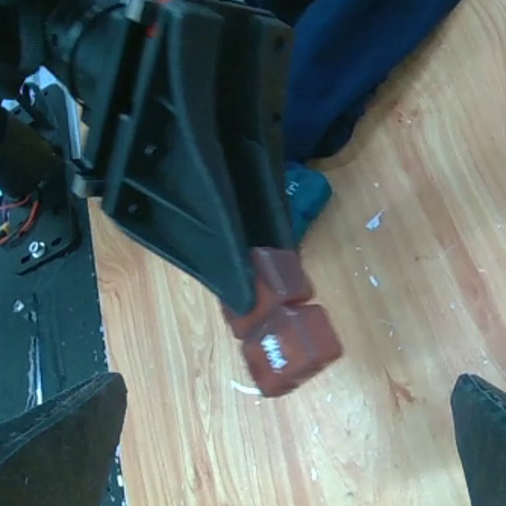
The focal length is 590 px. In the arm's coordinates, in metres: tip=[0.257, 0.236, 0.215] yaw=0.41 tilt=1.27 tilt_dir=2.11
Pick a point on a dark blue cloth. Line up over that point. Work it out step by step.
Dark blue cloth: at (362, 9)
Going straight down, the gripper lands at: (435, 474)
Offset right in the picture ≈ -0.016 m
Offset up in the picture ≈ 0.295 m
Picture right, in the arm's axes = (cos(yaw), sin(yaw)) = (cos(0.41), sin(0.41)) = (0.917, 0.399)
Picture up, in the arm's axes = (-sin(yaw), cos(yaw)) = (-0.399, 0.917)
Move = offset right × picture right + offset up × picture up = -0.016 × (0.917, 0.399) + 0.295 × (-0.399, 0.917) = (-0.132, 0.264) m
New position = tip + move = (0.257, 0.236) + (-0.132, 0.264) = (0.125, 0.500) m
Distance to move = √((-0.132)² + 0.264²) = 0.295 m
Lined up already (within 0.02 m)? 0.295 ≥ 0.02, so no
